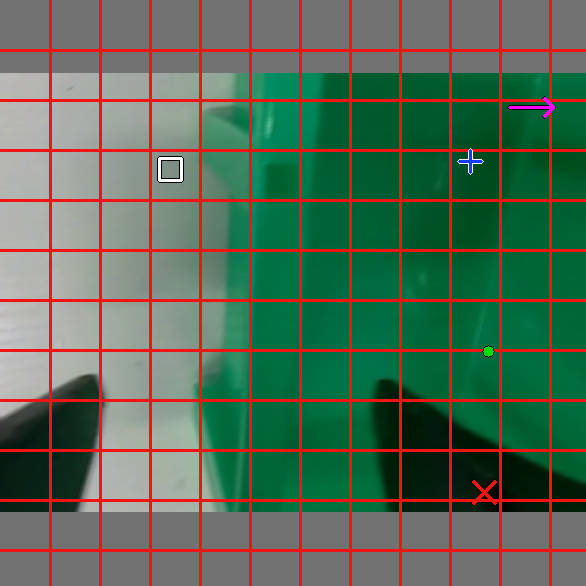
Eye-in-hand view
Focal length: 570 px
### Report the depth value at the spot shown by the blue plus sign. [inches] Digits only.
8

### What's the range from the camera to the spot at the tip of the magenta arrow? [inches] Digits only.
7

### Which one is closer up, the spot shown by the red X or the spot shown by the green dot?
spot shown by the red X

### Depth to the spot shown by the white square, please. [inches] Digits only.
7

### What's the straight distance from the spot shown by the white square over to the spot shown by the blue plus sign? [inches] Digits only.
4

